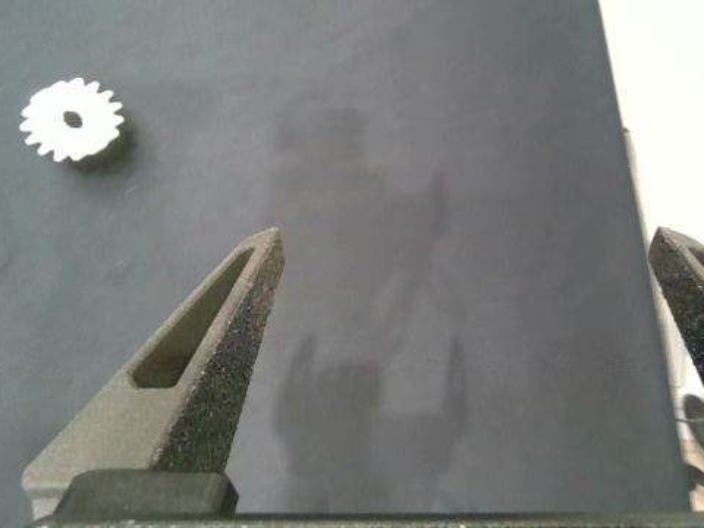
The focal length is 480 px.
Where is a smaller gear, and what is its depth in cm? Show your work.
Position in the image: (72, 122)
Edges: (57, 82), (85, 156)
Apparent span = sqrt((85 - 57)**2 + (156 - 82)**2) = 79 px
Physical span ~ 5.0 cm
Distance = focal length * physical span / apparent span = 480 * 5.0 / 79 = 30.4 cm
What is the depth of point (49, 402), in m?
0.285
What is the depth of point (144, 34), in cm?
33.7
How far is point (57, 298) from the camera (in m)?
0.296
